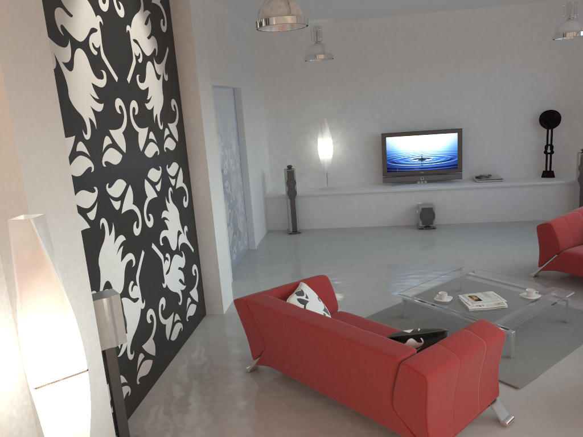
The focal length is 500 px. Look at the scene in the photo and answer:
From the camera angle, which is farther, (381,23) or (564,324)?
(381,23)

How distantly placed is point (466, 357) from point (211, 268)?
3.09 m

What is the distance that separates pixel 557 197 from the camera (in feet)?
27.1

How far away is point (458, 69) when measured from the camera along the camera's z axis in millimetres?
8602

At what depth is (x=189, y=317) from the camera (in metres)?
5.02

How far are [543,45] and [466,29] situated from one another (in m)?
1.28

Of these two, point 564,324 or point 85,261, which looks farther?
point 564,324

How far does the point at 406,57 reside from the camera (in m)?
8.67

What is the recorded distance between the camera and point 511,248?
7.00 m

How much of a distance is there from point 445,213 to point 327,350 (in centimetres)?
588

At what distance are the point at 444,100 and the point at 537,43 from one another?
1.71m

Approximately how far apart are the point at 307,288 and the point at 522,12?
6.79 meters

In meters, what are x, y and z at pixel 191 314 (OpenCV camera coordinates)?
(-1.01, 0.97, 5.07)

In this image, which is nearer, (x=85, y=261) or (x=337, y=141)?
(x=85, y=261)

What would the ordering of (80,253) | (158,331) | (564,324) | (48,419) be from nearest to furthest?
1. (48,419)
2. (80,253)
3. (158,331)
4. (564,324)

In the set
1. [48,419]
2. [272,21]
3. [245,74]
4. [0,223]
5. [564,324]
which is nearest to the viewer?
[48,419]

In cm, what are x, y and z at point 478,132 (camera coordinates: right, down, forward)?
(325, -149, 878)

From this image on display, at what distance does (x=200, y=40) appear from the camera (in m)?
5.07

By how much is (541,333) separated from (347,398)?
2222mm

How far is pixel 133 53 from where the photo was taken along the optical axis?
4.03 metres

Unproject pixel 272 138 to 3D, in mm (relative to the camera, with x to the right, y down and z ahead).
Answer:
(-341, -1476, 9316)

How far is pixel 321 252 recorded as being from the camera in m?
7.51

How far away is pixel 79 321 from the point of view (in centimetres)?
280
